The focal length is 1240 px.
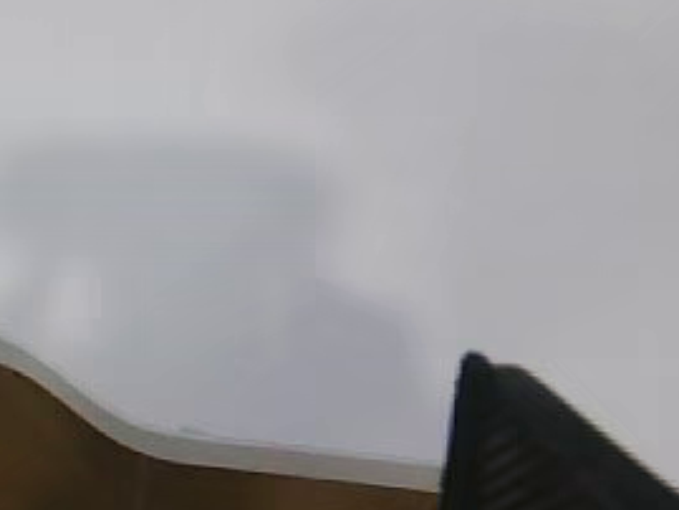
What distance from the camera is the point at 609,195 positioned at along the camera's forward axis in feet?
1.271

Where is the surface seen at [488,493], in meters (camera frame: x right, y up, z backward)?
(0.013, -0.021, -0.114)

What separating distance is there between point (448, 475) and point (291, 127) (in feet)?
0.880

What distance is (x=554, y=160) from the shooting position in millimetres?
391

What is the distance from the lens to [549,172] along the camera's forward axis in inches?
15.32

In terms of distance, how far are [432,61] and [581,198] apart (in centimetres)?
6.5

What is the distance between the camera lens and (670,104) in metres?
0.409

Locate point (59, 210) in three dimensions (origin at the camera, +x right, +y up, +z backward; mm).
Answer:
(-83, 13, -360)

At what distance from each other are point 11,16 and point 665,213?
213 mm

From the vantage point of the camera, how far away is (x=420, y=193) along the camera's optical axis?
14.94 inches

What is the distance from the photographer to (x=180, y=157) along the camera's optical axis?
1.228 feet

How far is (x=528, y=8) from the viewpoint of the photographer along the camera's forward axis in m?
0.422

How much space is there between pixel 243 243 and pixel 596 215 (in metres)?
0.106

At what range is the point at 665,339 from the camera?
14.38 inches

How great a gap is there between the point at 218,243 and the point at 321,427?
6.3cm

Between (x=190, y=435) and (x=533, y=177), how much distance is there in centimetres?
13.3

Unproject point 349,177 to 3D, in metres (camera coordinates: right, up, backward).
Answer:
(0.003, 0.023, -0.379)

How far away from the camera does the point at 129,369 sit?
1.110 ft
